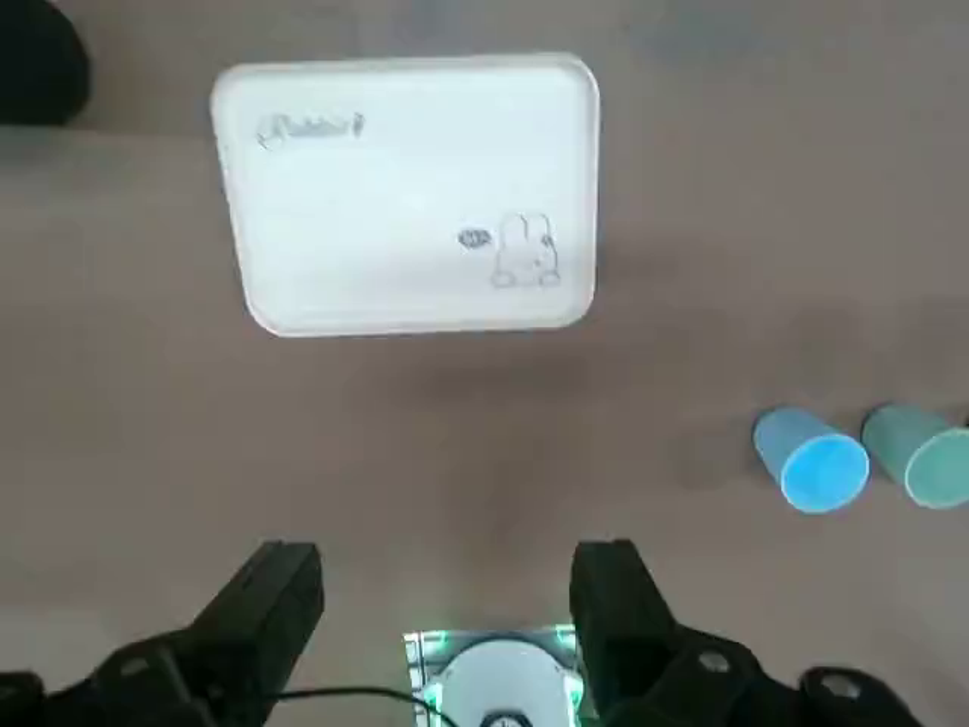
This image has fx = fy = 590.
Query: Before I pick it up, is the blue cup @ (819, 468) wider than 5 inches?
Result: no
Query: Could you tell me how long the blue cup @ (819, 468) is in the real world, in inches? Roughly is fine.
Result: around 4 inches
